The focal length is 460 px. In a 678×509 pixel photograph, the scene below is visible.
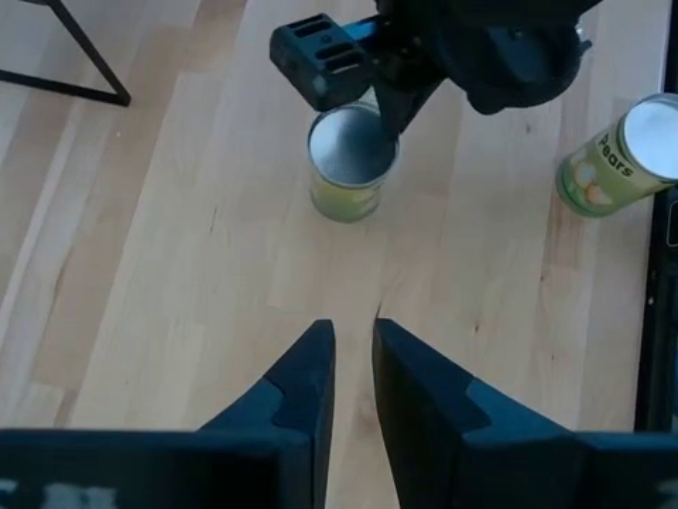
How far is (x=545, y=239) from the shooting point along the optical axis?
43.4cm

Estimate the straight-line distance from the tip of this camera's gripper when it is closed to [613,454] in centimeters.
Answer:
7.6

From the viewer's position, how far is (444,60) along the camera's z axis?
0.789ft

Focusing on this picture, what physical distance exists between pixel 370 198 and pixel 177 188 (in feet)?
0.603

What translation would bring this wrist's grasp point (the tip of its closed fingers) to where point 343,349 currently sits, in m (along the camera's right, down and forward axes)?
(0.001, 0.063, 0.292)

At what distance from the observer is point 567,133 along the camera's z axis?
457 millimetres

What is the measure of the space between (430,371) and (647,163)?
13.88 inches

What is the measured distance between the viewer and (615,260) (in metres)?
0.434

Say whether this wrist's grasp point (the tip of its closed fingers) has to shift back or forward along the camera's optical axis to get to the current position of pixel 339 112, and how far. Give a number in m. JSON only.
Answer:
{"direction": "forward", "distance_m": 0.233}

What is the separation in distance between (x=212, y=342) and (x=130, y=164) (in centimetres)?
18.8

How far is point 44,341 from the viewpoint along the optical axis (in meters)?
0.386

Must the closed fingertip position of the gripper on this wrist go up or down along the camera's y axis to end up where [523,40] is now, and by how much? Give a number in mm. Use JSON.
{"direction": "up", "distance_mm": 126}

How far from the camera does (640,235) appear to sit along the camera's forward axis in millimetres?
441

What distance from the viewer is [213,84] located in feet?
1.465

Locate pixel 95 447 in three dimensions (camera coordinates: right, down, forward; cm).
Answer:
(-1.9, 1.5, 3.3)

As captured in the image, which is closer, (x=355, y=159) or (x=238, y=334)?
(x=355, y=159)

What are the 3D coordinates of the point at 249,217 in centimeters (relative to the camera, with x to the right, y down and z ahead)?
(-8.4, -3.5, 42.1)

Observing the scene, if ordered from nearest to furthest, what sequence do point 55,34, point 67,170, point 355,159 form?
point 355,159, point 67,170, point 55,34

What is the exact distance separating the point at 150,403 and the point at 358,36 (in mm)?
330

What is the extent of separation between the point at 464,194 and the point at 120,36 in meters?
0.379

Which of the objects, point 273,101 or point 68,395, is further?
point 273,101

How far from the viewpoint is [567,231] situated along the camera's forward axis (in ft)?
1.433

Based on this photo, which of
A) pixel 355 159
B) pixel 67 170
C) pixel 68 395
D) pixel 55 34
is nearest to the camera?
pixel 355 159

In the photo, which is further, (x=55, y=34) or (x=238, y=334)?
(x=55, y=34)

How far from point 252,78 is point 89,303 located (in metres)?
0.264

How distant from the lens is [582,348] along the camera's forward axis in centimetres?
41.5

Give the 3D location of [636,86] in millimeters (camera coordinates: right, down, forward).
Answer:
(293, -166, 473)
